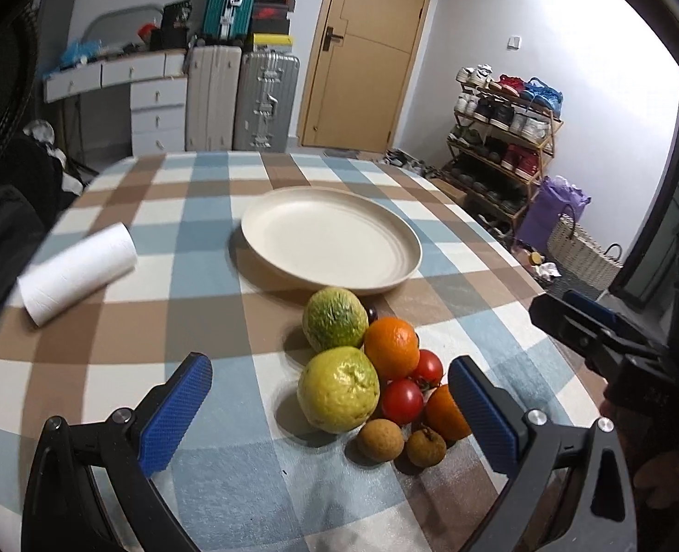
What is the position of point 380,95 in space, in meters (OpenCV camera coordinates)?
(0.376, -1.602, 2.144)

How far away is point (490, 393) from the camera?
0.08 m

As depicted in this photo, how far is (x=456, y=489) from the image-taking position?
0.14m

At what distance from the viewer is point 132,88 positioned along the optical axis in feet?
3.28

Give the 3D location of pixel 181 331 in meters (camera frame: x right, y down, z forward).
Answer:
(-0.120, 0.043, 0.189)

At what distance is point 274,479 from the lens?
0.13 meters

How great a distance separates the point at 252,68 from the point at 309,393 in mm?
1728

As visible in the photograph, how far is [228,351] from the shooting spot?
0.618 ft

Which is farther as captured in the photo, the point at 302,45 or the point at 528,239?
the point at 302,45

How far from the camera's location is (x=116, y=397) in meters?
0.13

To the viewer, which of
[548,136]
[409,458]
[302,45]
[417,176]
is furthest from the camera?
[302,45]

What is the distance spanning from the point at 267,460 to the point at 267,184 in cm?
38.3

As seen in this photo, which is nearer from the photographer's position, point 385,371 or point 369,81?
point 385,371

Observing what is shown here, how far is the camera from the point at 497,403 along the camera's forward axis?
0.244 feet

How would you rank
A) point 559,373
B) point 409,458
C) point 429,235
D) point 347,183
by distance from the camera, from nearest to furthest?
point 409,458 → point 559,373 → point 429,235 → point 347,183

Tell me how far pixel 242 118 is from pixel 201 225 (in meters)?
1.50

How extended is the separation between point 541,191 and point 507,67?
3.405 ft

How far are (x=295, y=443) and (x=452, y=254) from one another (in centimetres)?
31.3

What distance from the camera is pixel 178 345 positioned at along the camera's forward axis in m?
0.18

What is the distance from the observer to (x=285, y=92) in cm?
141.8

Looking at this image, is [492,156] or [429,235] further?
[492,156]

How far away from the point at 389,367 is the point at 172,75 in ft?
5.93

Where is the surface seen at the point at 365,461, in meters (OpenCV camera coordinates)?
(0.017, 0.115, 0.148)
